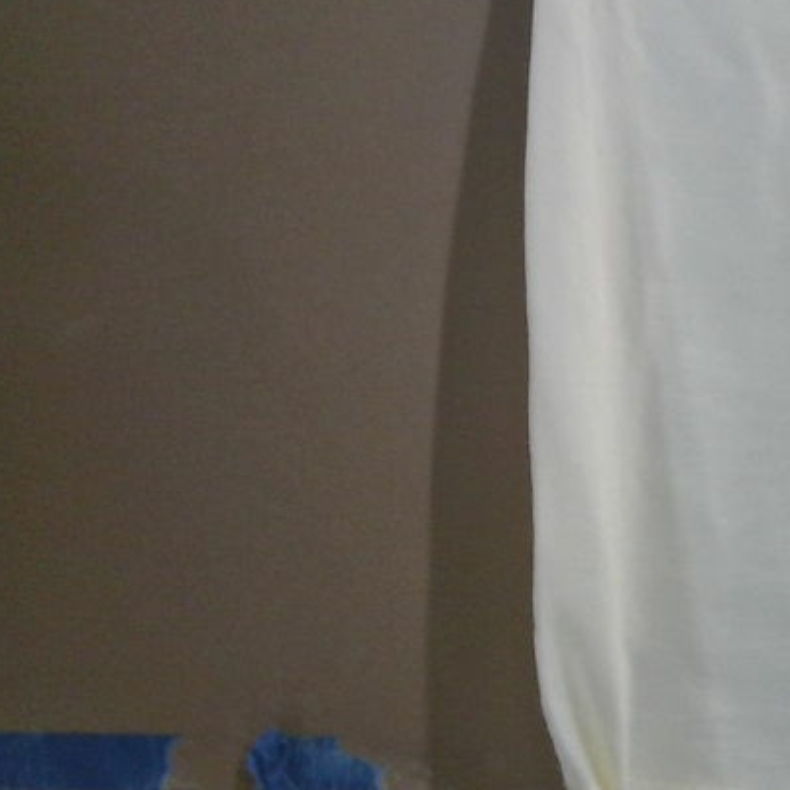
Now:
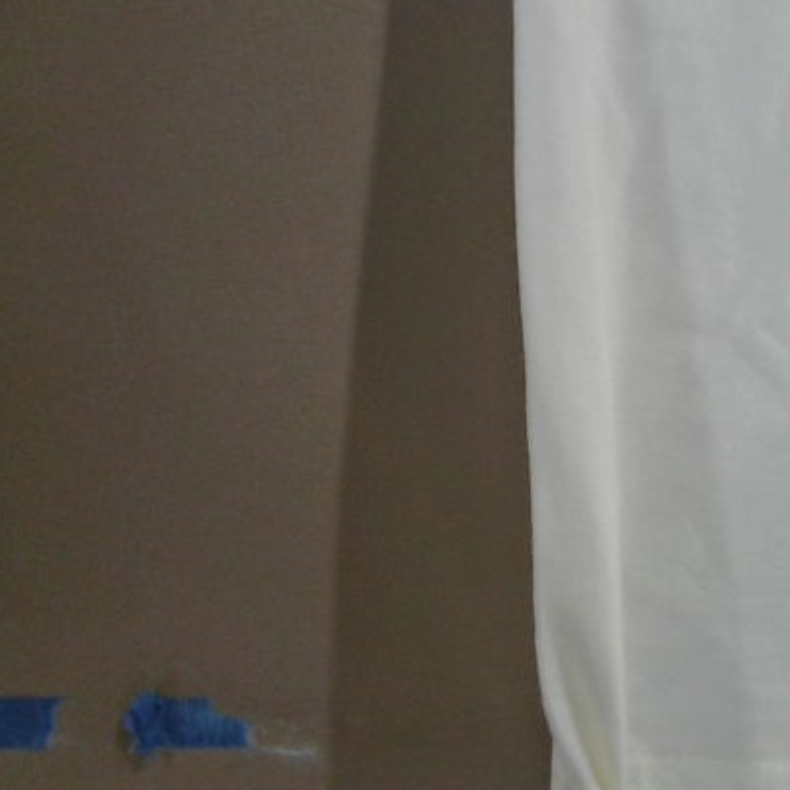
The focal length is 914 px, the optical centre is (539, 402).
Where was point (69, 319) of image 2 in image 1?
[181, 314]
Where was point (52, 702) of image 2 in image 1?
[166, 740]
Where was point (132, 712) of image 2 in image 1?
[254, 752]
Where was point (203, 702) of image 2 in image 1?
[329, 740]
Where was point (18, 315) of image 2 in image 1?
[126, 311]
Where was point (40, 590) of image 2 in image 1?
[152, 615]
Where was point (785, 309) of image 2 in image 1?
out of view
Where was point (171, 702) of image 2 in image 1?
[296, 742]
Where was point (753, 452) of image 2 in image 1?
out of view
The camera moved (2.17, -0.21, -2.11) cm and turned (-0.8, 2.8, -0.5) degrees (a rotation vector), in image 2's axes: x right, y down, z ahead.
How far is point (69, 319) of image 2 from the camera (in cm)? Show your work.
Same point in image 1: (181, 314)
Lens distortion: small
With the camera's turn undone = (181, 314) rotated by (0.8, -2.8, 0.5) degrees = (129, 296)
Shift in x = 129 - 69 = 60 px
Pixels from centre = 129 - 539 = -410 px
Depth = (focal length · move right - pixels from centre · move ahead) / shift = (914 · 2.17 - (-410) · (-2.11)) / 60 = (1983.38 - 865.1) / 60 = 1118.28 / 60 = 18.6 cm
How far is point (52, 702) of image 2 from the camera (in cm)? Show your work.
Same point in image 1: (166, 740)
Lens distortion: small
With the camera's turn undone = (166, 740) rotated by (0.8, -2.8, 0.5) degrees = (112, 729)
Shift in x = 112 - 52 = 60 px
Pixels from centre = 112 - 539 = -427 px
Depth = (focal length · move right - pixels from centre · move ahead) / shift = (914 · 2.17 - (-427) · (-2.11)) / 60 = (1983.38 - 900.97) / 60 = 1082.41 / 60 = 18.0 cm
